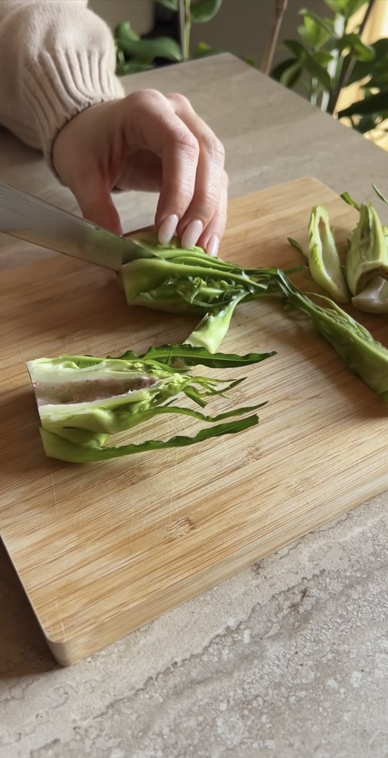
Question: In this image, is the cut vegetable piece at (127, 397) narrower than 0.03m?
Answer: no

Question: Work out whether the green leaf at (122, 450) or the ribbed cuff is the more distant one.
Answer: the ribbed cuff

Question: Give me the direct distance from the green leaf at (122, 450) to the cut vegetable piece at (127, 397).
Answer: 0.030m

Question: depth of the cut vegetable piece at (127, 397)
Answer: 0.516m

